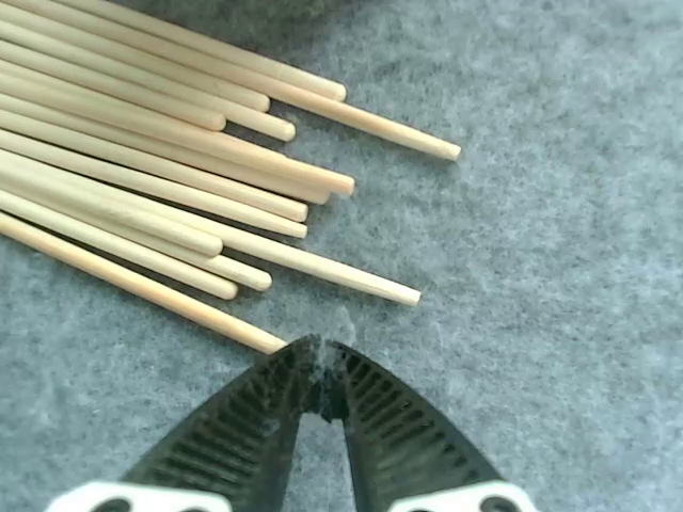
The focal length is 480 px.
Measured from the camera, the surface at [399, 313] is 0.138 meters away.
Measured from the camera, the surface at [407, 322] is 0.138 meters away.
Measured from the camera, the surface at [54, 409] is 0.138 meters away.
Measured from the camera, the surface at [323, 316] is 0.139 meters away.
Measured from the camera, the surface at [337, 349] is 0.121 meters away.
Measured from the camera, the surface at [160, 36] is 0.153 meters away.
